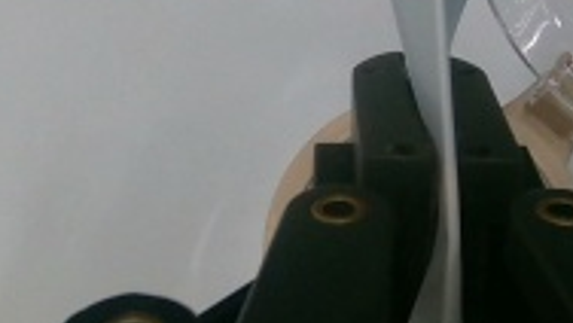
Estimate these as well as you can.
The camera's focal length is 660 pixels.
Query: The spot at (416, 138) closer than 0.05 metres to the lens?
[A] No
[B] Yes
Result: A
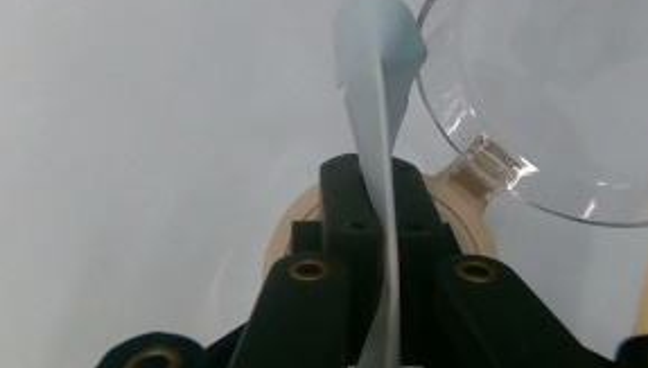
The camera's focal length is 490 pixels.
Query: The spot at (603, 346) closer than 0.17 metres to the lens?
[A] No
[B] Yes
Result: A
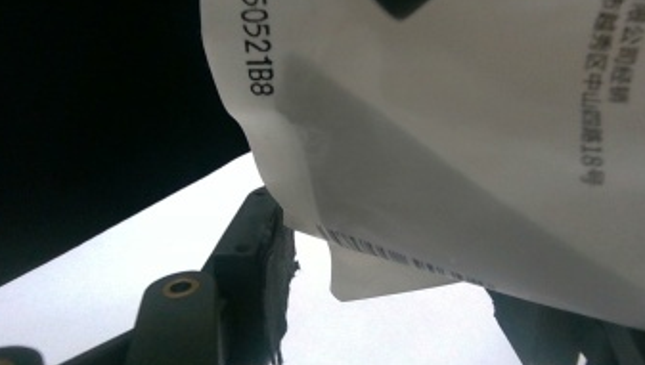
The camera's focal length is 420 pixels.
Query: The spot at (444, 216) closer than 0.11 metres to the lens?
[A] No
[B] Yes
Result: B
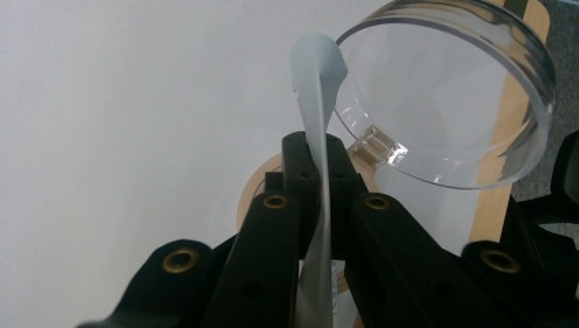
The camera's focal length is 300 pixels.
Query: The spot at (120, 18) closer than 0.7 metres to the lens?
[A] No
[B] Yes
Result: B
